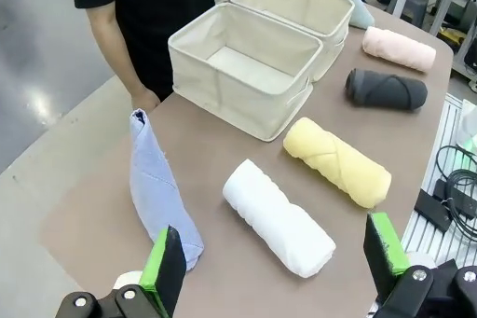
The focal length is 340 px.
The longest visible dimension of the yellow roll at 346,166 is 22.3 centimetres.
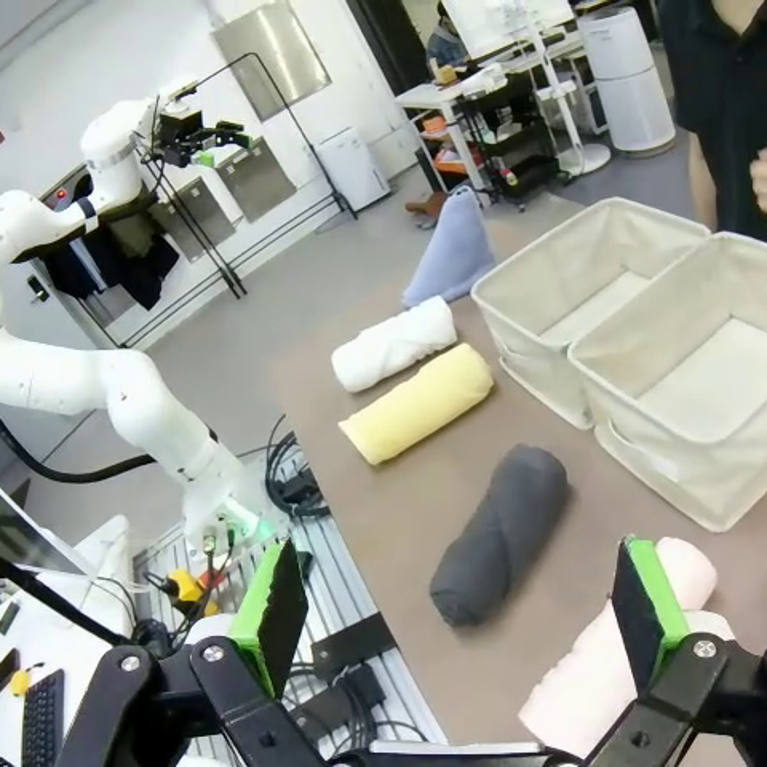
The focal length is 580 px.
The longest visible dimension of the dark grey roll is 20.8 centimetres.
